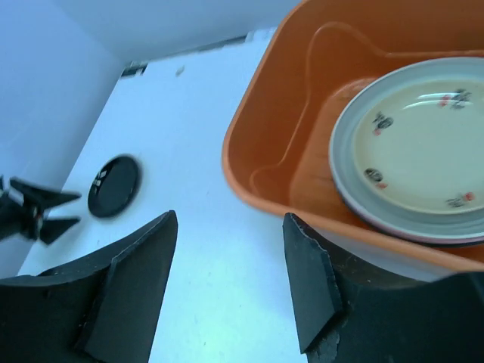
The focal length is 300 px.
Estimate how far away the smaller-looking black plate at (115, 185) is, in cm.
64.8
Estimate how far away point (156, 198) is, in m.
0.574
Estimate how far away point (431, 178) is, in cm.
28.6
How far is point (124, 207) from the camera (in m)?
0.609
